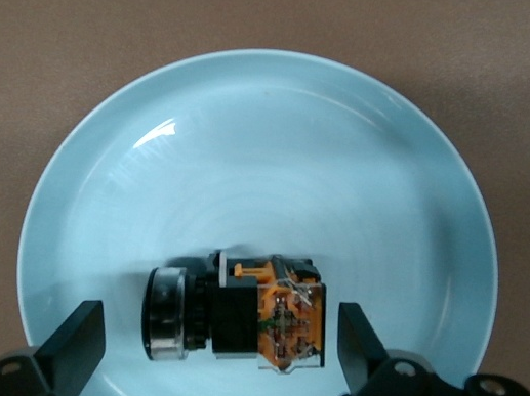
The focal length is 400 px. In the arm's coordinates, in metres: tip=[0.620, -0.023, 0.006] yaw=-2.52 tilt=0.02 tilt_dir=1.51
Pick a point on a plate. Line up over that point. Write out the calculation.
Plate: pixel (250, 154)
Where the gripper would land: (221, 324)
Error right in the picture ≈ 0.012 m
Error up in the picture ≈ 0.070 m
Picture right, in the arm's axes = (cos(yaw), sin(yaw)) = (cos(-2.52), sin(-2.52)) = (-0.813, -0.582)
Picture up, in the arm's axes = (-sin(yaw), cos(yaw)) = (0.582, -0.813)
Move = error right × picture right + error up × picture up = 0.012 × (-0.813, -0.582) + 0.070 × (0.582, -0.813) = (0.031, -0.064) m
New position = tip + move = (0.620, -0.023) + (0.031, -0.064) = (0.651, -0.087) m
Distance to move = √(0.031² + (-0.064)²) = 0.071 m
Already lined up (within 0.02 m)? 0.071 ≥ 0.02, so no
